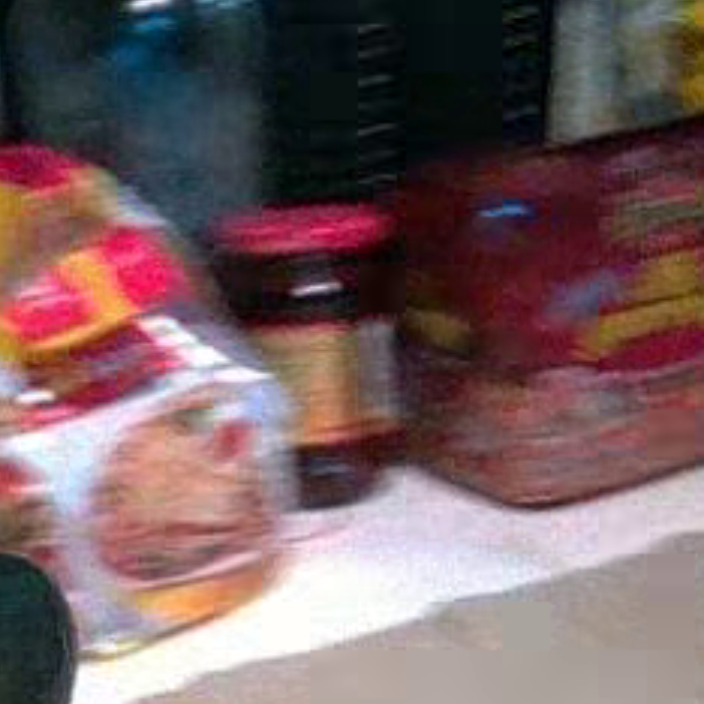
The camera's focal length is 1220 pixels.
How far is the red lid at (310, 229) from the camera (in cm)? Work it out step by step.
Physical size ≈ 6.5 cm
Edges: (217, 235), (391, 225)
Size in the image = √((391 − 217)² + (235 − 225)²) = 174 px
Depth = focal length × physical size / size in the image = 1220 × 6.5 / 174 = 45.6 cm
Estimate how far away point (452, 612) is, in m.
0.38
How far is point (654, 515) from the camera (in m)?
0.44
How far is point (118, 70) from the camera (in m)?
0.45
